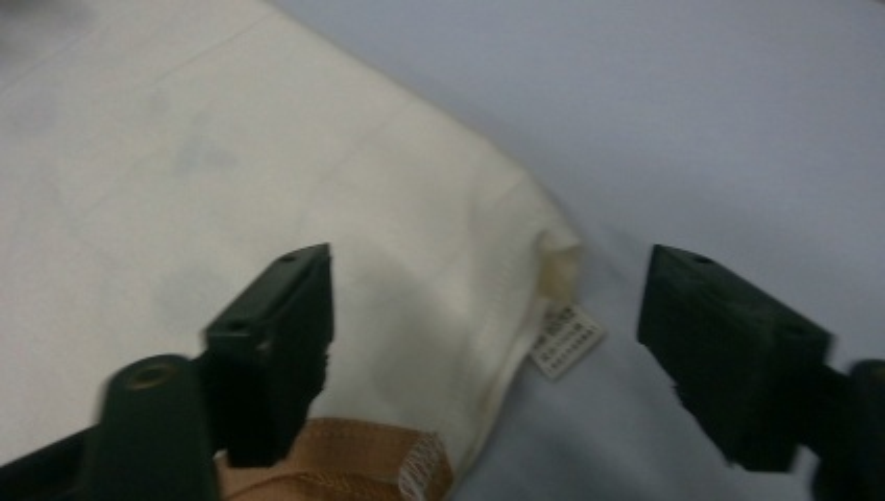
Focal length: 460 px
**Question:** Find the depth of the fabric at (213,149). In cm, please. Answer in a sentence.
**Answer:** The z-distance from the camera to the fabric at (213,149) is 15.3cm.

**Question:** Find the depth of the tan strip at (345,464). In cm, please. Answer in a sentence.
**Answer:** The z-distance from the camera to the tan strip at (345,464) is 9.7cm.

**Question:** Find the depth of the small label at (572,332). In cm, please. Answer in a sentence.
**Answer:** The z-distance from the camera to the small label at (572,332) is 11.3cm.

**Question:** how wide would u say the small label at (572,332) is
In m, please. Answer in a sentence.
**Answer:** The width across the small label at (572,332) works out to 0.011m.

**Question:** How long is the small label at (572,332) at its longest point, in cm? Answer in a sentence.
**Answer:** Judging from the image, the small label at (572,332) is about 1.8cm long.

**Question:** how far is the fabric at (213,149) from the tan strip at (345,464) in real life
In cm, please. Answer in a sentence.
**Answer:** In the real scene, the tan strip at (345,464) and the fabric at (213,149) are separated by 11.3cm, point to point.

